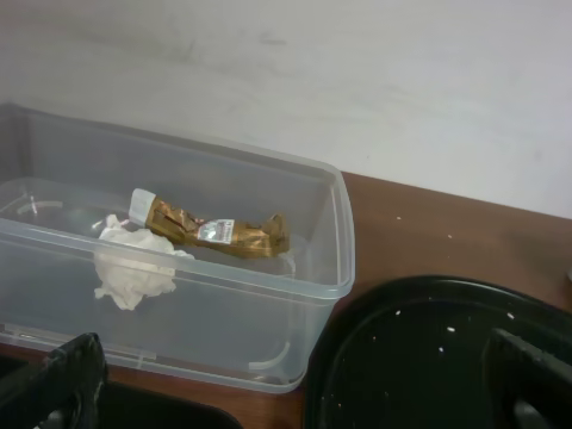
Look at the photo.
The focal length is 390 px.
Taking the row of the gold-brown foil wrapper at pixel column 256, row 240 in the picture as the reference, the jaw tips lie below it.
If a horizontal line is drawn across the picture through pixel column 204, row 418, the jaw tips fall above it.
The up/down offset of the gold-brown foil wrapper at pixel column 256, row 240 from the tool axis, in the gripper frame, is 107 millimeters down.
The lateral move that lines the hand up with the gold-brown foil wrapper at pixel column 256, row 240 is 36 millimeters left.
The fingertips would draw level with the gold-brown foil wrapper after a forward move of 243 millimeters.
